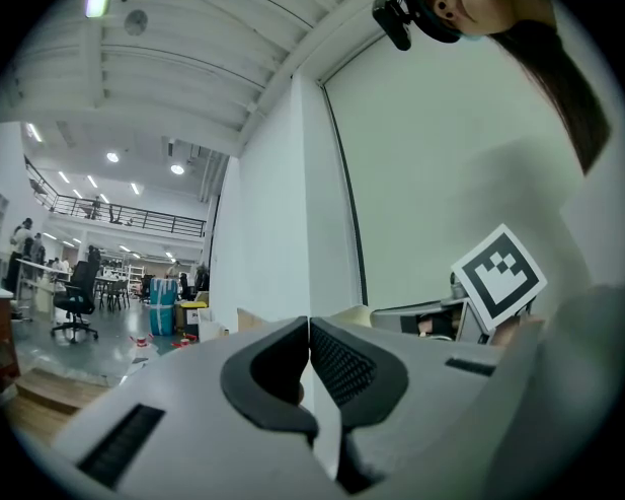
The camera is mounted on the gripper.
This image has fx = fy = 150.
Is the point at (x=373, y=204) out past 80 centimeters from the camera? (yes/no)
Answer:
No.
